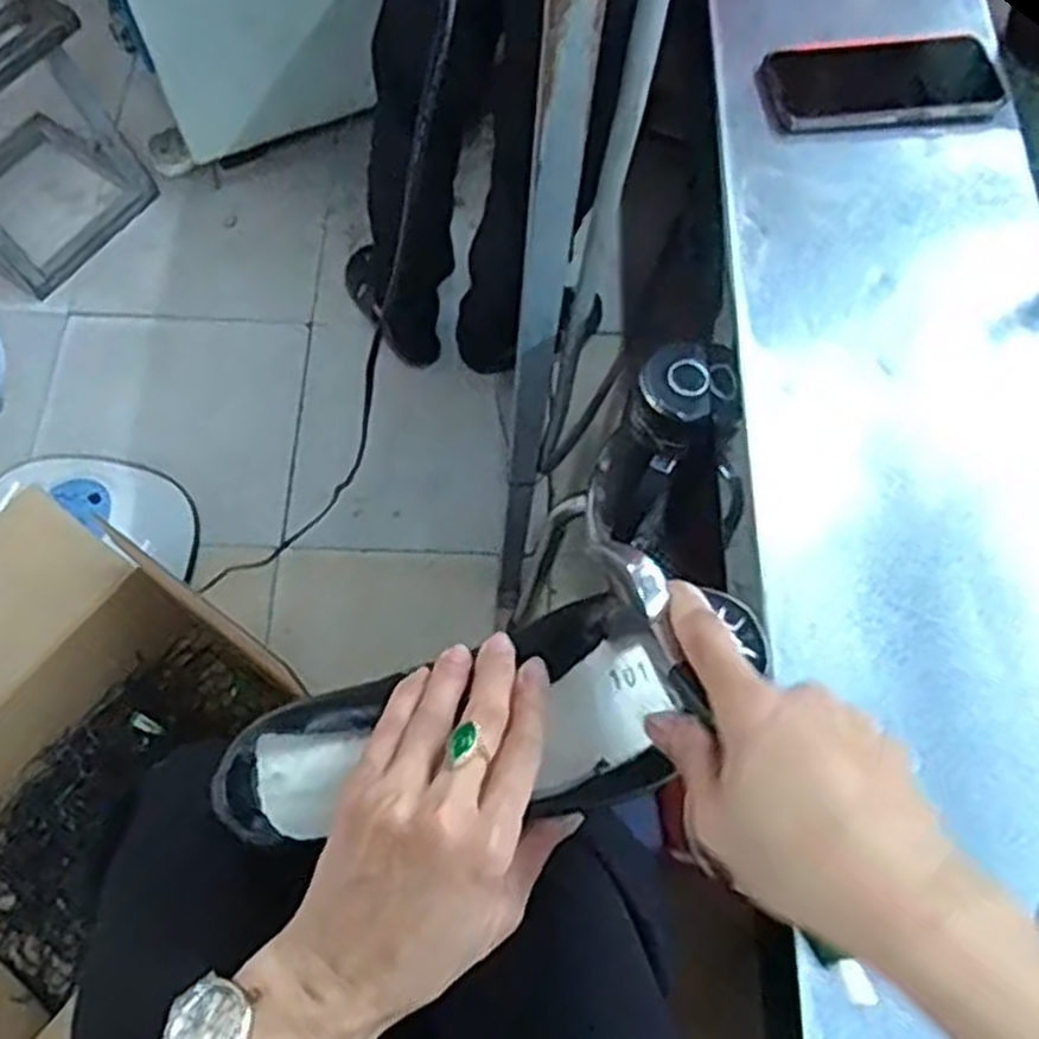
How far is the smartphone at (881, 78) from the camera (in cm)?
70.1
